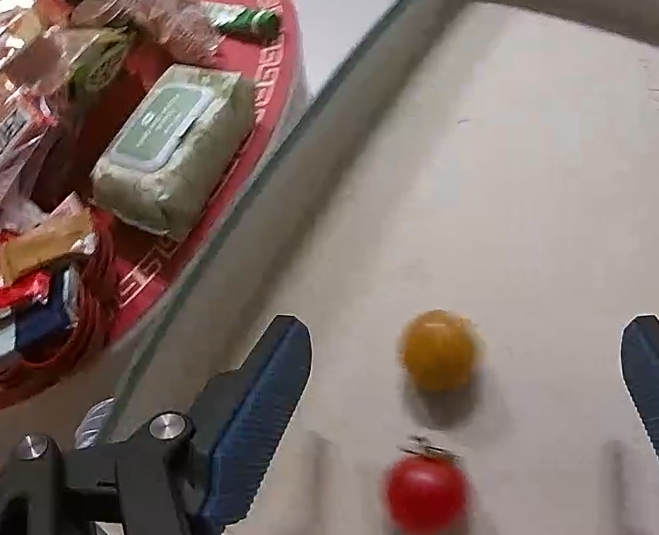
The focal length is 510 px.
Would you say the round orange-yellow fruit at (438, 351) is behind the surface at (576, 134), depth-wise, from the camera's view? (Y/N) N
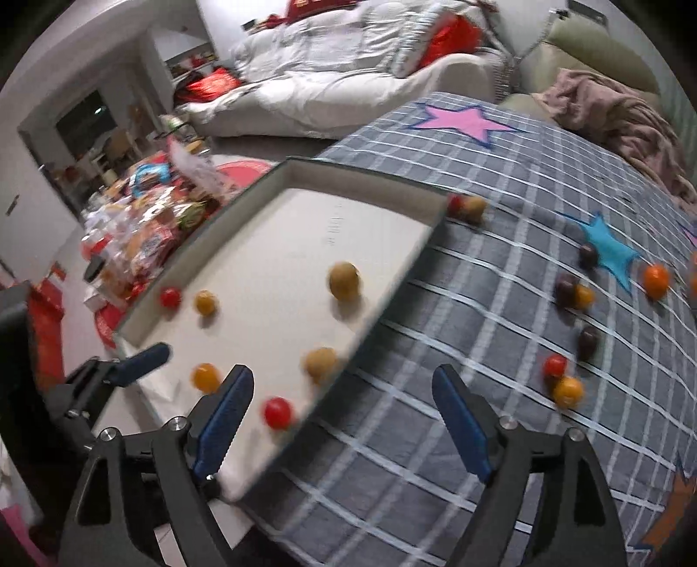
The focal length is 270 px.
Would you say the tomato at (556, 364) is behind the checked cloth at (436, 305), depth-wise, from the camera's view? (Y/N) N
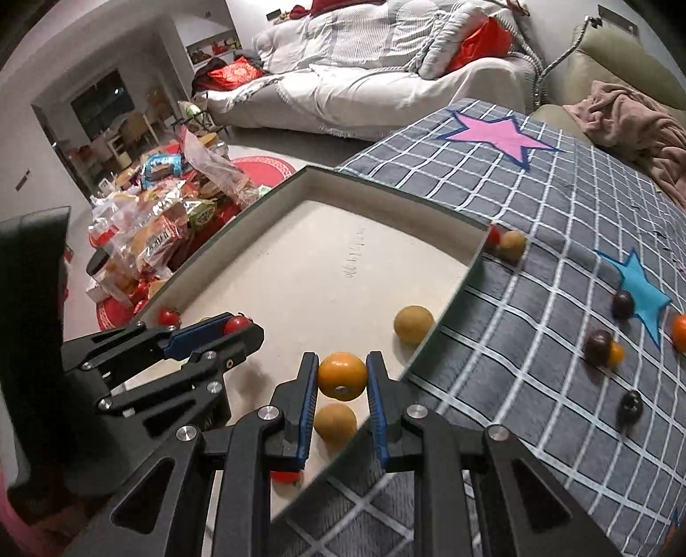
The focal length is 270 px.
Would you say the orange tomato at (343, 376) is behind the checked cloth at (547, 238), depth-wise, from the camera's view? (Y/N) N
